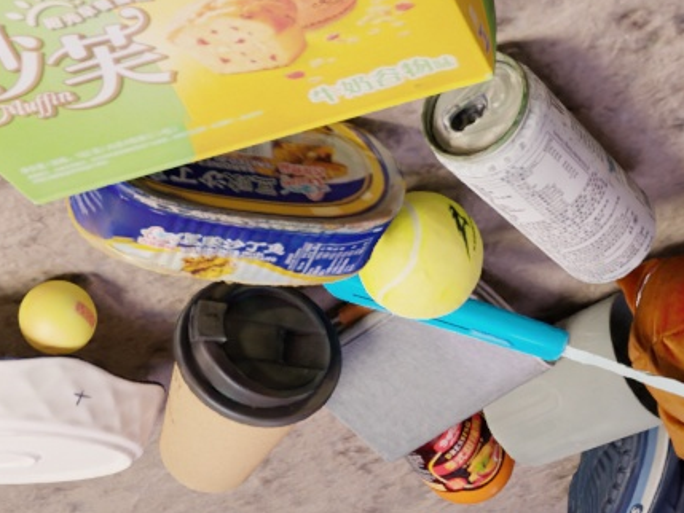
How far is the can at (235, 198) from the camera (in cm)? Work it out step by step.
Edge pixels: (92, 243), (393, 162)
Real span across the view ≈ 14.3 cm
Span in pixels = √((393 − 92)² + (243 − 162)²) = 312 px
Focal length ≈ 1460 px
Distance from the camera = focal length × real span ÷ span in pixels = 1460 × 14.3 ÷ 312 = 66.9 cm
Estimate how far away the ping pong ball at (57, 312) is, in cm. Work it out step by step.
Edge pixels: (17, 317), (98, 317)
Real span across the view ≈ 4.4 cm
Span in pixels = 98 − 17 = 81 px
Distance from the camera = focal length × real span ÷ span in pixels = 1460 × 4.4 ÷ 81 = 79.3 cm
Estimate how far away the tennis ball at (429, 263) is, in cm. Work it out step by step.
Edge pixels: (460, 204), (393, 314)
Real span across the view ≈ 6.6 cm
Span in pixels = √((460 − 393)² + (314 − 204)²) = 129 px
Distance from the camera = focal length × real span ÷ span in pixels = 1460 × 6.6 ÷ 129 = 74.7 cm
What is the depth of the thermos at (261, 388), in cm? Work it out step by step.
Edge pixels: (227, 283), (227, 491)
Real span across the view ≈ 11.8 cm
Span in pixels = 491 − 283 = 208 px
Distance from the camera = focal length × real span ÷ span in pixels = 1460 × 11.8 ÷ 208 = 82.8 cm
